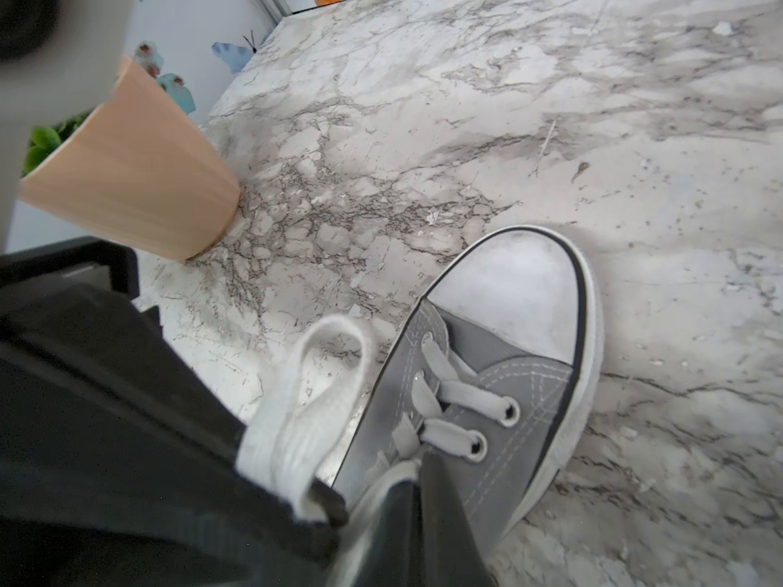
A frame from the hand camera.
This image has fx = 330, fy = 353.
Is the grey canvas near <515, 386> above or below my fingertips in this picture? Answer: above
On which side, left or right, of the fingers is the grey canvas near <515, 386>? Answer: right
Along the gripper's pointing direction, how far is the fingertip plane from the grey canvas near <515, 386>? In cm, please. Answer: 3.0
